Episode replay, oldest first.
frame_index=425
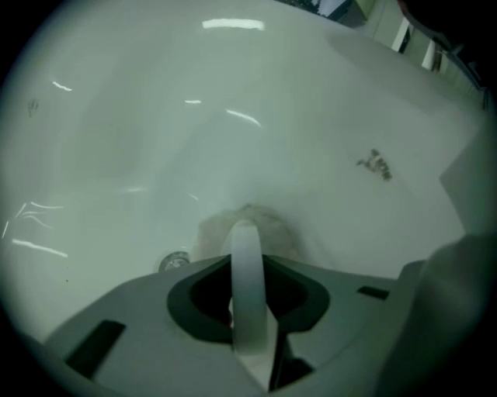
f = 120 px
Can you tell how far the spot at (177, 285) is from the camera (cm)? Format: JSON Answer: {"result_cm": 3.7}
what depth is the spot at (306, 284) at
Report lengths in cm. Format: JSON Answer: {"result_cm": 4.1}
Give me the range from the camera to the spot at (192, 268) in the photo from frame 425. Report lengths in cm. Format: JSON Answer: {"result_cm": 5.3}
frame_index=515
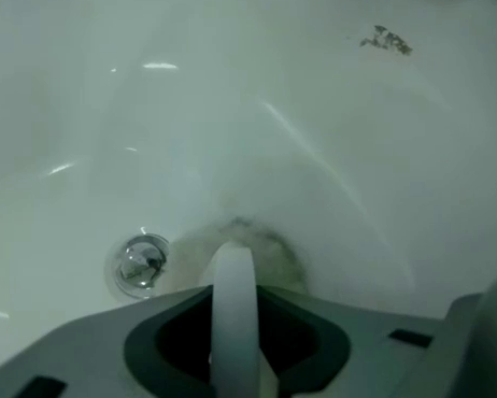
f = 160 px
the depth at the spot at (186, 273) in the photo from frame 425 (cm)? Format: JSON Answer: {"result_cm": 4.7}
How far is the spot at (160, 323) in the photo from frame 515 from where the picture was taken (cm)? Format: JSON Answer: {"result_cm": 3.8}
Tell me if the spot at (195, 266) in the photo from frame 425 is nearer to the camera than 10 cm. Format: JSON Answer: {"result": true}
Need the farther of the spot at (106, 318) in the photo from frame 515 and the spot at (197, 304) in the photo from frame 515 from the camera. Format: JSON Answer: {"result": "spot at (197, 304) in the photo from frame 515"}
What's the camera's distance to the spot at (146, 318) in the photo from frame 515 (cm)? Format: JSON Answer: {"result_cm": 3.8}
